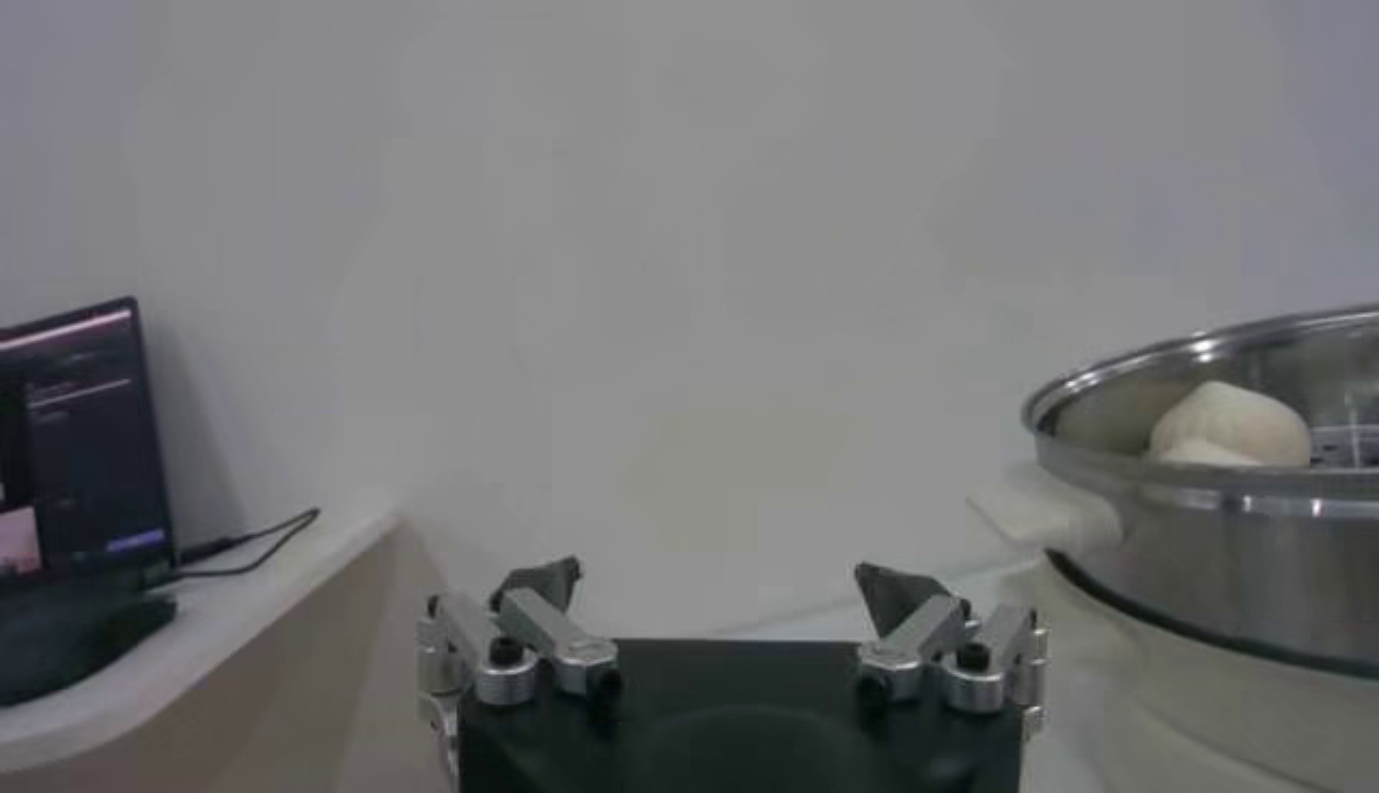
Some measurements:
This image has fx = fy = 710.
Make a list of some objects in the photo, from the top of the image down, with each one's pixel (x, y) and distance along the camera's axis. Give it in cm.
- white steamed bun: [1257, 427], 39.9 cm
- black laptop: [85, 513], 63.2 cm
- metal steamer pot: [1283, 565], 24.8 cm

